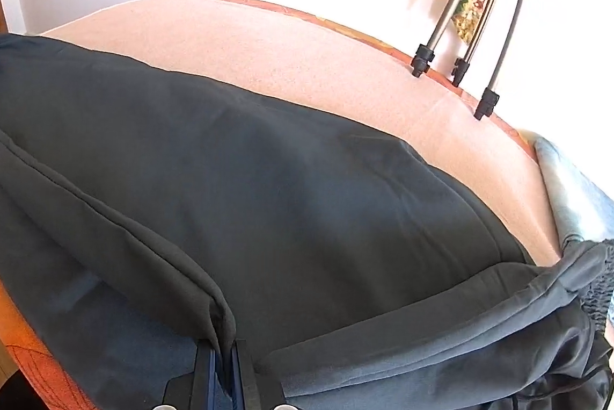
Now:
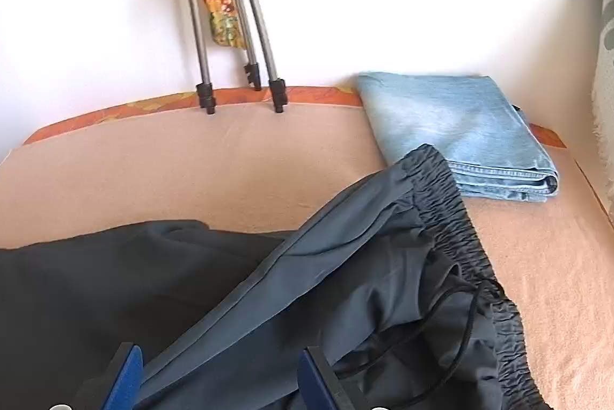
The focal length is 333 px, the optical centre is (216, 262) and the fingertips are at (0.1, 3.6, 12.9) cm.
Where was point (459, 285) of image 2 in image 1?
[606, 365]
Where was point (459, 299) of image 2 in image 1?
[600, 376]
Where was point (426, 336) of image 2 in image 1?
[571, 395]
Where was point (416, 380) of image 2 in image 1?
out of view
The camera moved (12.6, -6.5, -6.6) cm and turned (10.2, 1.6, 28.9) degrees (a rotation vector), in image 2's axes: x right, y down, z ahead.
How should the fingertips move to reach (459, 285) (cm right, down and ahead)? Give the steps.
In image 1: (606, 365)
Lens distortion: too large to triangulate
Depth ≈ 16.2 cm
Right of the camera ≈ 14.8 cm
Down from the camera ≈ 1.4 cm
Offset = (right, down, depth) - fingertips = (14.8, 1.4, 16.2) - (0.1, 3.6, 12.9) = (14.7, -2.2, 3.3) cm
Is that point where the fingertips would close? no
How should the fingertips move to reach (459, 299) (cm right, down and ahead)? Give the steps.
In image 1: (600, 376)
Lens distortion: too large to triangulate
Depth ≈ 15.8 cm
Right of the camera ≈ 14.5 cm
Down from the camera ≈ 2.2 cm
Offset = (right, down, depth) - fingertips = (14.5, 2.2, 15.8) - (0.1, 3.6, 12.9) = (14.4, -1.4, 2.9) cm
Is that point where the fingertips would close? no
